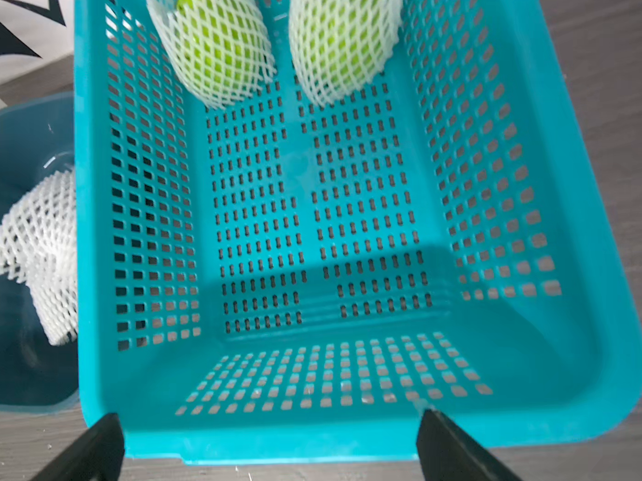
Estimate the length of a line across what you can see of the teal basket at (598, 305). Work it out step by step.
Real size ≈ 26.1 cm
Edges: (80, 219), (603, 208)
Size in pixels = sqrt((603 - 80)^2 + (219 - 208)^2) = 523 px
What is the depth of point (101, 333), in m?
0.185
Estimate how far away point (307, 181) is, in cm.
26.6
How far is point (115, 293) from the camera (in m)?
0.197
